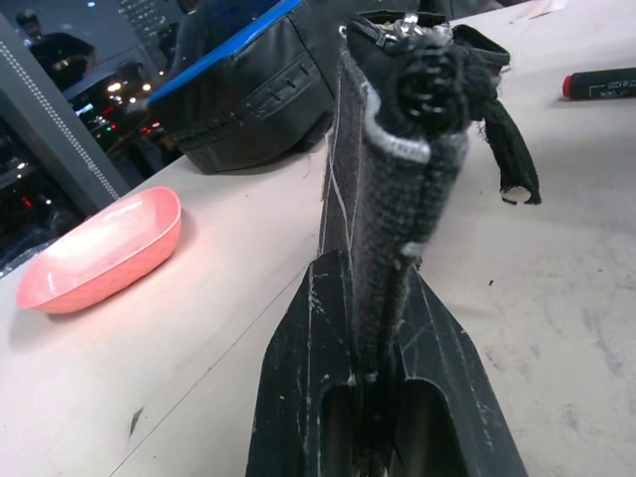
How far is point (189, 173) from me, looking through this camera (cm)? Use a full sentence.
=> The estimated depth of point (189, 173) from the camera is 53.6 centimeters.
Can you tell me whether point (134, 321) or point (122, 443) is closer to the camera? Use a full sentence.
=> Between point (122, 443) and point (134, 321), the nearer to the camera turns out to be point (122, 443).
Say how much deeper point (209, 316) sits than point (567, 396). In cm, please. Use a full sentence.
=> The distance from the camera to point (209, 316) minus the distance to point (567, 396) comes out to 12.4 centimeters.
What's the depth to point (368, 461) (cm)? Use a full sentence.
=> In camera coordinates, point (368, 461) has a depth of 6.6 centimeters.
